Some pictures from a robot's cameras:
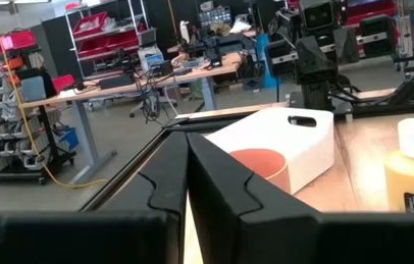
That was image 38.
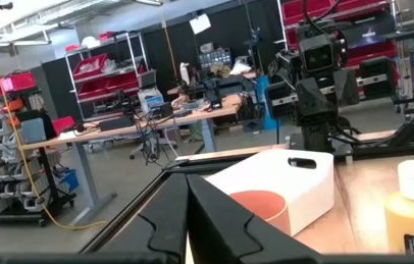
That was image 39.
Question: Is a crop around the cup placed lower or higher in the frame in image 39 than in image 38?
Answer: lower

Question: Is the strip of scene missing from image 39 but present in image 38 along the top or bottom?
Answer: bottom

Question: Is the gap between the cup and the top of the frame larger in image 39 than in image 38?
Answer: yes

